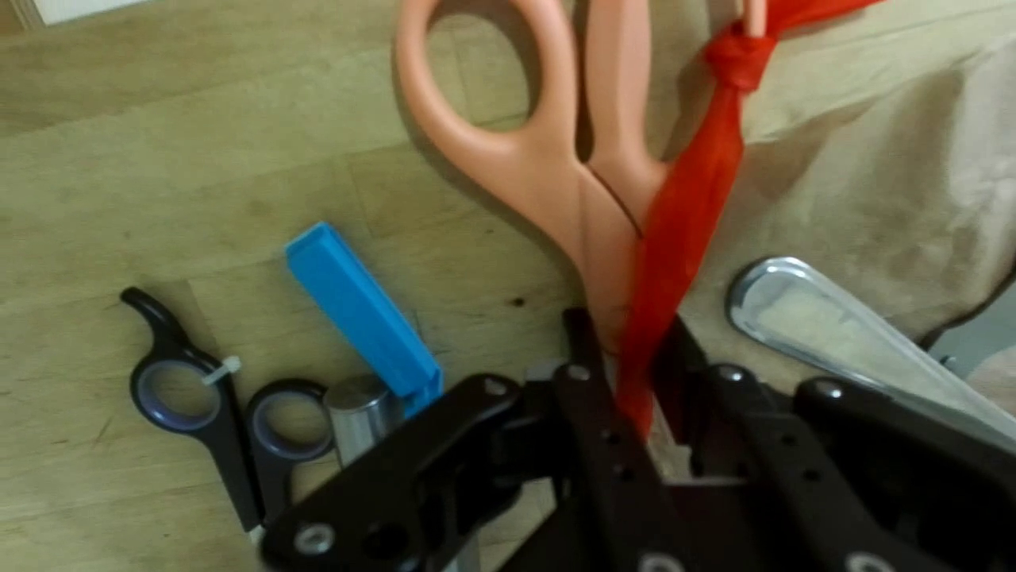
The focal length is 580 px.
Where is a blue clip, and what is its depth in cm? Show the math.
Pixel: (354, 303)
Edges: (344, 335), (389, 299)
Apparent size = sqrt((389 - 344)^2 + (335 - 299)^2) = 58 px
Physical size: about 1.6 cm
Depth = focal length * physical size / apparent size = 580 * 1.6 / 58 = 16.0 cm
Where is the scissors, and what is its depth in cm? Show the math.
Pixel: (255, 455)
Edges: (134, 287), (292, 468)
Apparent size = sqrt((292 - 134)^2 + (468 - 287)^2) = 240 px
Physical size: about 7.1 cm
Depth = focal length * physical size / apparent size = 580 * 7.1 / 240 = 17.2 cm
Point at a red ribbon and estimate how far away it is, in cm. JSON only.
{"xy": [689, 199], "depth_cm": 14.3}
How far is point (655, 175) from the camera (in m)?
0.148
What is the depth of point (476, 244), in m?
0.162
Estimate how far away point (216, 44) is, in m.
0.142
